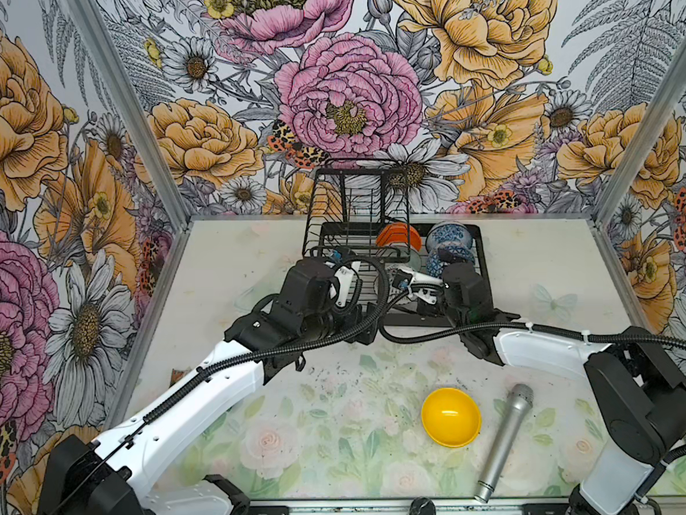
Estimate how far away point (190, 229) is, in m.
1.230
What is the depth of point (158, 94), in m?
0.990
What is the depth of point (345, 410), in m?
0.894
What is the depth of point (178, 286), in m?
1.100
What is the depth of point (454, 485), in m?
0.802
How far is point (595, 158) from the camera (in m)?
1.134
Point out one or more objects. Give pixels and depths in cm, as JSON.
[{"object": "yellow plastic bowl", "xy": [450, 417], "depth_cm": 86.5}, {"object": "blue floral ceramic bowl", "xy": [447, 231], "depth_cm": 113.1}, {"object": "orange plastic bowl", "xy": [412, 236], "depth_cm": 108.8}, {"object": "black knob on rail", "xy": [422, 511], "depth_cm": 68.5}, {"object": "silver microphone", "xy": [521, 398], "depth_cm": 86.5}]
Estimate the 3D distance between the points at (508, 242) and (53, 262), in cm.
102.9
